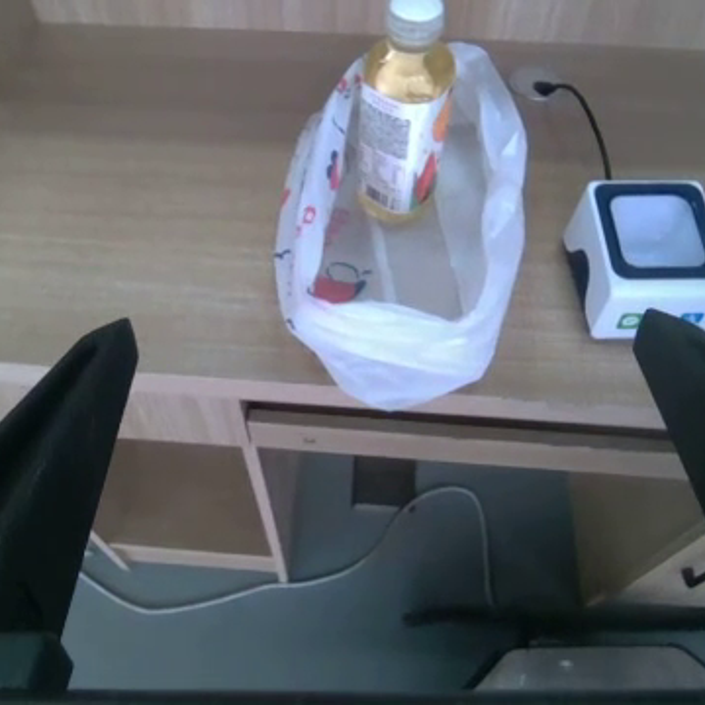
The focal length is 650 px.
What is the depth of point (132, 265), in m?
0.551
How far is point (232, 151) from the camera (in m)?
0.632
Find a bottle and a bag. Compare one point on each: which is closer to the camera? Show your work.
Bottle: pixel (408, 77), depth ≈ 46.6 cm
Bag: pixel (369, 320), depth ≈ 41.0 cm
Depths: 41.0 < 46.6
Closer: bag
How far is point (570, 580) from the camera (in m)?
1.096
